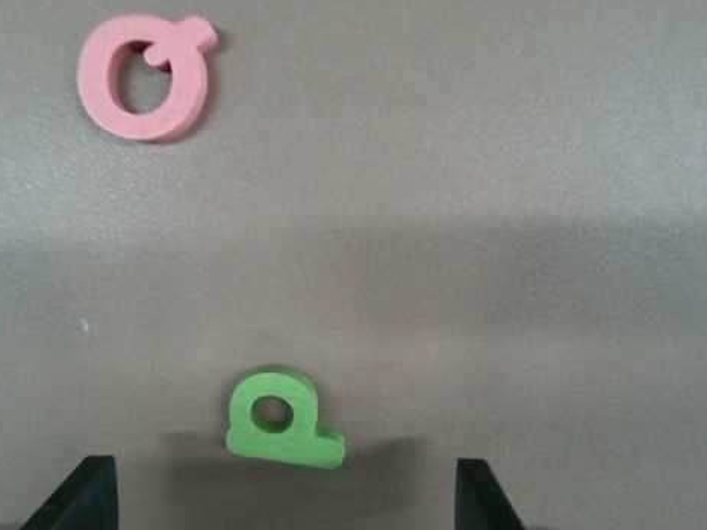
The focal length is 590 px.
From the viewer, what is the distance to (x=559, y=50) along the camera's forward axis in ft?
0.527

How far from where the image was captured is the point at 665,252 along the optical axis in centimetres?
16.6

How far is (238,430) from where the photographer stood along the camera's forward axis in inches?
6.21

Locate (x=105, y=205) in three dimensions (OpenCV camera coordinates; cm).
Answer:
(-6.9, -1.7, 16.0)

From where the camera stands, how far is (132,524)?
0.167 metres

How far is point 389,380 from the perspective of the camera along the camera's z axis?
166 mm

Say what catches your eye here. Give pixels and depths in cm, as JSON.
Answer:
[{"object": "green letter", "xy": [283, 420], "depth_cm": 16.5}]

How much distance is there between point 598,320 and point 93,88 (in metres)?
0.151

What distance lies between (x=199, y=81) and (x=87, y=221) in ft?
0.166

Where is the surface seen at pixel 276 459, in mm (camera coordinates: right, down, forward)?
(-21, 53, 159)

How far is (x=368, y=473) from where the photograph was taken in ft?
0.550

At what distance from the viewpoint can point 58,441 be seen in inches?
6.47

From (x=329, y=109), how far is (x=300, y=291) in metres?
0.050

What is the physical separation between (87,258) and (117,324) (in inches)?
0.81

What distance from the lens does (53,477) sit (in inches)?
6.50
